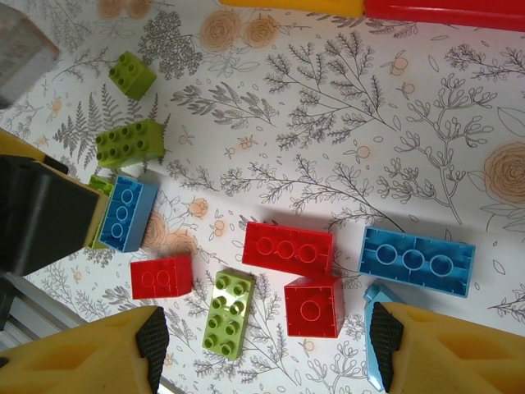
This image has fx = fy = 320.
**Question:** Work out how long the long red plastic brick at x=292, y=250 is. I need it in inches. Return JSON.
**Answer:** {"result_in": 2.6}

**Question:** How much is the width of the long red plastic brick at x=292, y=250 in inches? Return JSON.
**Answer:** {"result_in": 1.2}

**Question:** How far does the camera sit from the long red plastic brick at x=292, y=250 in inches? Return JSON.
**Answer:** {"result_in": 9.0}

**Question:** What's the z-distance of the small square red plastic brick at x=314, y=301 from the camera in inches? Return JSON.
**Answer:** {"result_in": 7.9}

